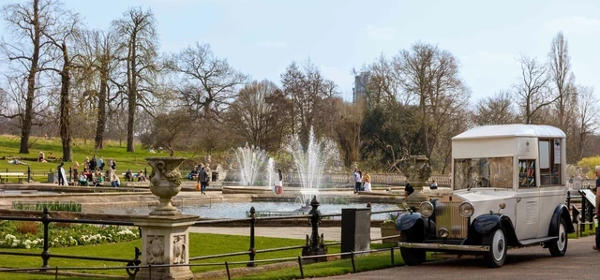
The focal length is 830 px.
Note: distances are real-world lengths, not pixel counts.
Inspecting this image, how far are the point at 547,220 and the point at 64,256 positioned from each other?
8507 millimetres

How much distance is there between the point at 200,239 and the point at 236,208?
43.4 ft

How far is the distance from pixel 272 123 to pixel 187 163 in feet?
34.6

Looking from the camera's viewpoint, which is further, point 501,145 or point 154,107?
point 154,107

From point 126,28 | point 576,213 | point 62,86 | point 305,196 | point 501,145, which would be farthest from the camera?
point 126,28

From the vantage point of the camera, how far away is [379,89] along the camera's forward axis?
70812mm

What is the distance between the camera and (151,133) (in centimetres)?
7950

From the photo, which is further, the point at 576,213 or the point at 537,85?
the point at 537,85

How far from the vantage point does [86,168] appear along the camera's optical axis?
156 feet

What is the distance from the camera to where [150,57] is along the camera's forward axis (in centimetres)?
6719

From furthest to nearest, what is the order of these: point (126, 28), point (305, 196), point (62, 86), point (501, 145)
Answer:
1. point (126, 28)
2. point (62, 86)
3. point (305, 196)
4. point (501, 145)

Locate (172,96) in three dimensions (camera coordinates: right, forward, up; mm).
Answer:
(-10615, 68812, 3577)

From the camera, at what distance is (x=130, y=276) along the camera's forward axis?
40.1 ft

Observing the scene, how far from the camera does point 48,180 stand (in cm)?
4709

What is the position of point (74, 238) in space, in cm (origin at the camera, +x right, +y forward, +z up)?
(-494, 1819, -216)

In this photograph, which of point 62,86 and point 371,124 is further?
point 371,124

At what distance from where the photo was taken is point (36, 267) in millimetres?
13875

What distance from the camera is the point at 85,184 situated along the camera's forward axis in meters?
43.8

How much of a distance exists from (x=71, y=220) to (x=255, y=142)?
61.9 m

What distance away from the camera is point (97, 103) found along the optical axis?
6347 centimetres

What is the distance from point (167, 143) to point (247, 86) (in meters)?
12.3

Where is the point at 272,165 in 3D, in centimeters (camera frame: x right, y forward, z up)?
(-204, 6106, -186)

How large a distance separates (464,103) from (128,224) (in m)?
57.6
